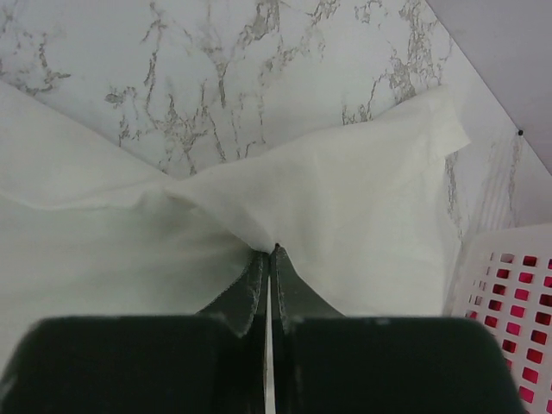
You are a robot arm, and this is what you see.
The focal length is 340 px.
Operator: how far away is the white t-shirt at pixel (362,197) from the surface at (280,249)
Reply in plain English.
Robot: Going straight from the surface at (280,249) to the white t-shirt at pixel (362,197) covers 0.065 m.
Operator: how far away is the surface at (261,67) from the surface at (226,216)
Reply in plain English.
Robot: Going straight from the surface at (226,216) to the surface at (261,67) covers 0.067 m.
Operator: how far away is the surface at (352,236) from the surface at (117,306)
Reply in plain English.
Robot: Going straight from the surface at (117,306) to the surface at (352,236) covers 0.116 m.
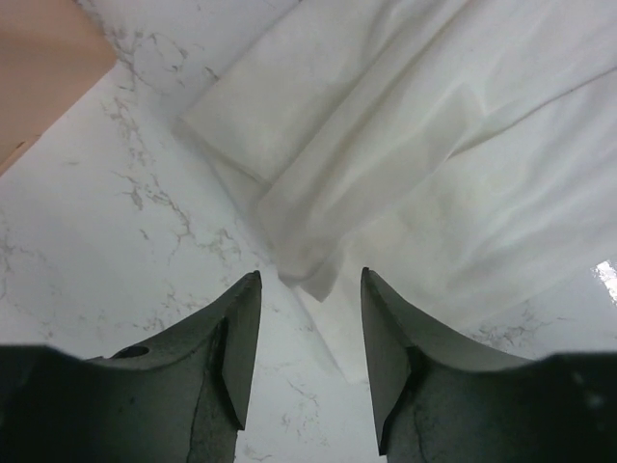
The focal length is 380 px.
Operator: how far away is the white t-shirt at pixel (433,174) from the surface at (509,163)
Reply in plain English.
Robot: Going straight from the surface at (509,163) to the white t-shirt at pixel (433,174) covers 0.039 m.
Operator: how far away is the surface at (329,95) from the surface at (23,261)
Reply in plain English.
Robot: Going straight from the surface at (23,261) to the surface at (329,95) covers 0.211 m.
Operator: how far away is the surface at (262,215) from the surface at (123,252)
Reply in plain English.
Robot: Going straight from the surface at (123,252) to the surface at (262,215) covers 0.089 m.
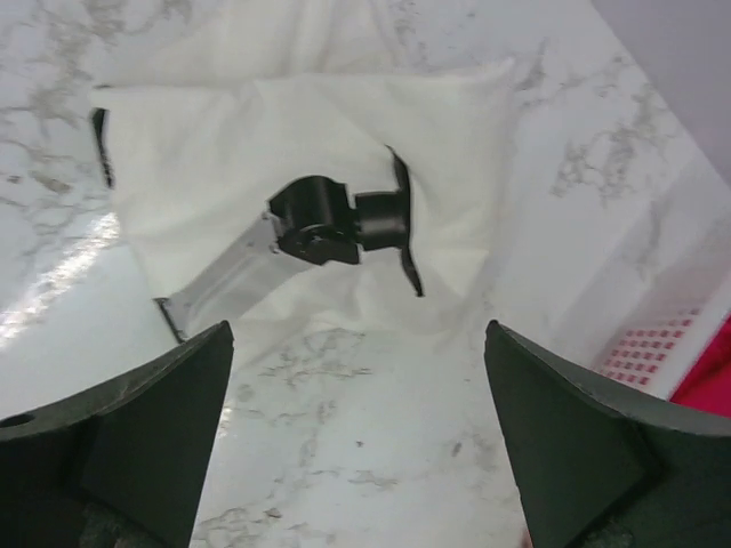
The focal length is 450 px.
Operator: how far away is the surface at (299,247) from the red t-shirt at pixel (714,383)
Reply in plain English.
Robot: Going straight from the red t-shirt at pixel (714,383) to the surface at (299,247) covers 0.352 m.
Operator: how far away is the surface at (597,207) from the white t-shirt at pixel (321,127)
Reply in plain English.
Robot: Going straight from the white t-shirt at pixel (321,127) to the surface at (597,207) covers 0.243 m.
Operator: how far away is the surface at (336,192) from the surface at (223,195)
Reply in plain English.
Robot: Going straight from the surface at (223,195) to the surface at (336,192) covers 0.073 m.
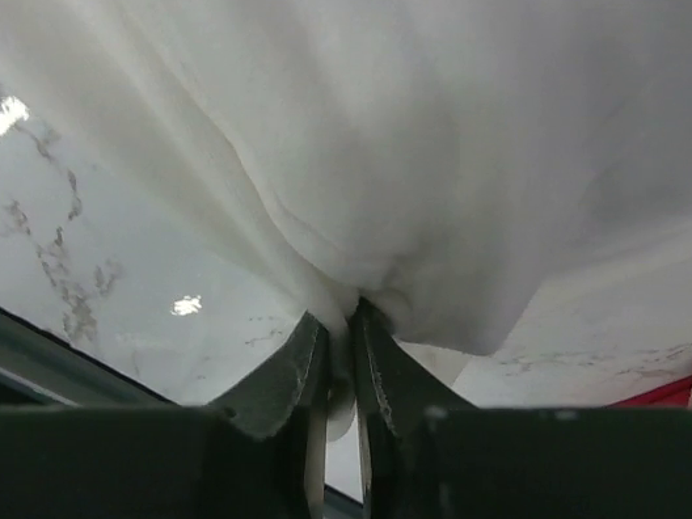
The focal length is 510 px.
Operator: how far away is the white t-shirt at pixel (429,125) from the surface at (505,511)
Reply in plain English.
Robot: Going straight from the surface at (505,511) to the white t-shirt at pixel (429,125) covers 0.083 m.
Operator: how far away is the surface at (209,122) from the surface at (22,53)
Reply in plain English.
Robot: Going straight from the surface at (22,53) to the surface at (209,122) covers 0.036 m.
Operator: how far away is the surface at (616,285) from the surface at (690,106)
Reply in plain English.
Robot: Going straight from the surface at (690,106) to the surface at (616,285) covers 0.058 m.
